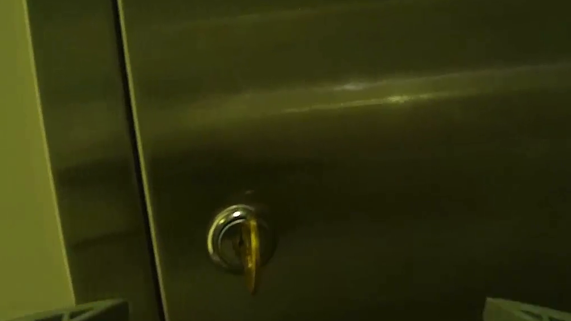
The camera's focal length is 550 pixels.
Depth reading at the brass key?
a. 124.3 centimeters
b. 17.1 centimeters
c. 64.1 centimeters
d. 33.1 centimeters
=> b. 17.1 centimeters
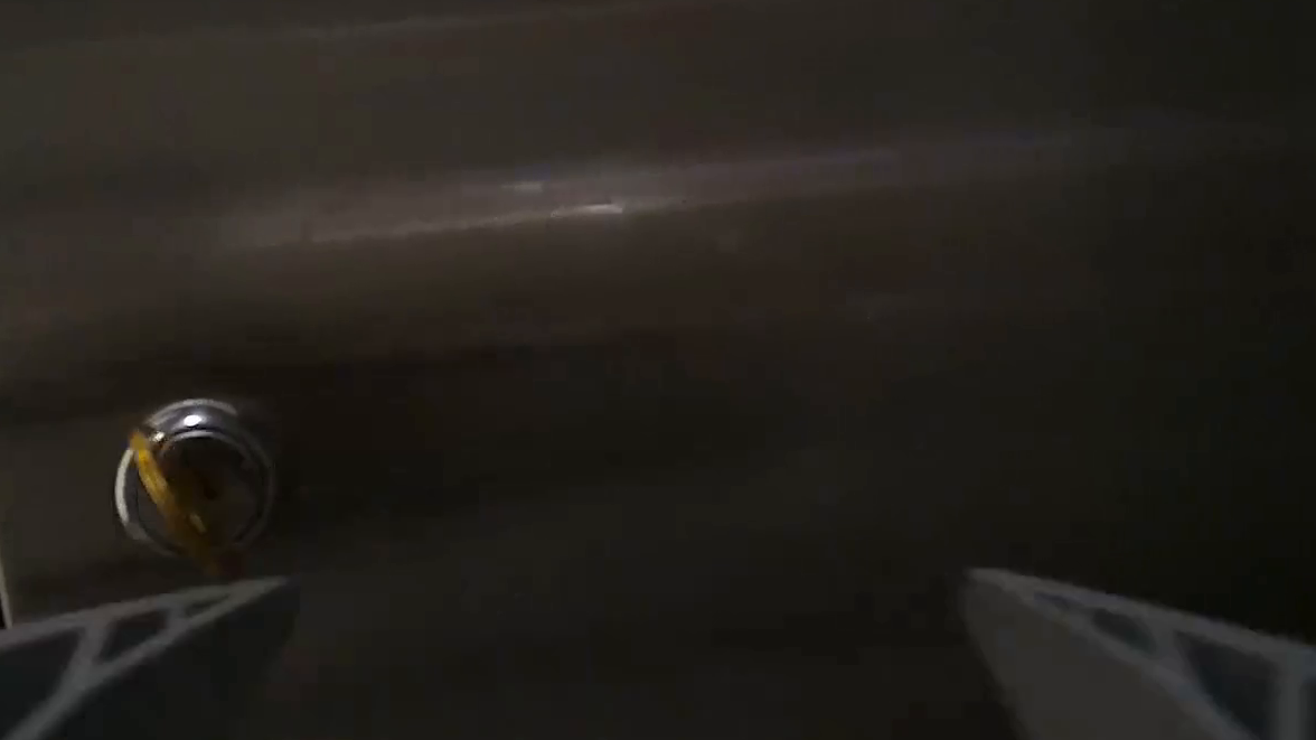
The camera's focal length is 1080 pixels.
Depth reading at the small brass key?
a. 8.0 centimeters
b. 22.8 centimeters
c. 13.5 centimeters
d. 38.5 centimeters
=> c. 13.5 centimeters
